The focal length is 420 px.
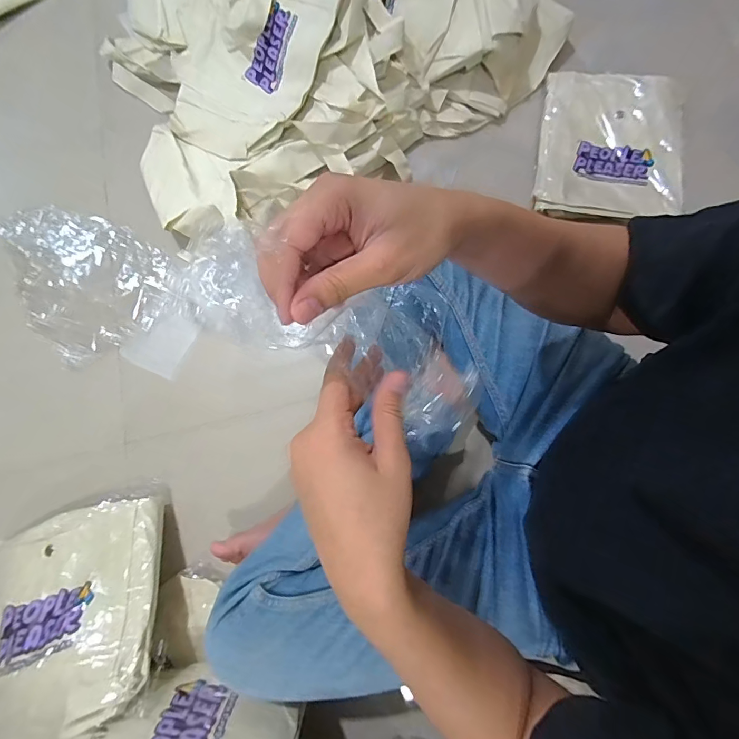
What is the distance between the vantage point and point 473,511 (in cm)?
48.6

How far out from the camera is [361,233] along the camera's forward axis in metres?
0.23

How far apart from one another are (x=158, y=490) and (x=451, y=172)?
0.70m

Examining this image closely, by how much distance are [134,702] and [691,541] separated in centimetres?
56.1

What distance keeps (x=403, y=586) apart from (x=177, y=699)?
420mm

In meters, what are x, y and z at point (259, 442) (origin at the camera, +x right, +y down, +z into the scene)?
(-0.170, 0.113, 0.659)

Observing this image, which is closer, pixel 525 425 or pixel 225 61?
pixel 525 425

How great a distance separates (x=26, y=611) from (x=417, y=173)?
84.6cm

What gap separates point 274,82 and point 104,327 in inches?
20.02

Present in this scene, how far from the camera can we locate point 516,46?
2.268ft

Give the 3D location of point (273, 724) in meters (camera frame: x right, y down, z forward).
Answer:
(-0.098, 0.369, 0.445)

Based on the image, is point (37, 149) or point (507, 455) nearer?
point (507, 455)

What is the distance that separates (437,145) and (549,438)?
22.16 inches

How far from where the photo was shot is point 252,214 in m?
0.69

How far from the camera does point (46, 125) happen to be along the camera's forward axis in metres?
0.92

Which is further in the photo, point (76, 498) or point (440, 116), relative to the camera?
point (440, 116)

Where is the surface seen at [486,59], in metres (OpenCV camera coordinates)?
(0.201, -0.527, 0.692)

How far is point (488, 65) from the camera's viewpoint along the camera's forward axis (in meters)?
0.70

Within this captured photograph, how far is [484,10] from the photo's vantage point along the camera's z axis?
66.1 cm

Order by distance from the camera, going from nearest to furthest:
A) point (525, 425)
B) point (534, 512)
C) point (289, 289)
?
point (289, 289)
point (534, 512)
point (525, 425)

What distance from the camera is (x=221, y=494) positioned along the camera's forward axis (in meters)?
0.65

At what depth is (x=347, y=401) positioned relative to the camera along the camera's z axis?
247mm

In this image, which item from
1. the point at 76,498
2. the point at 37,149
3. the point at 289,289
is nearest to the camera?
the point at 289,289
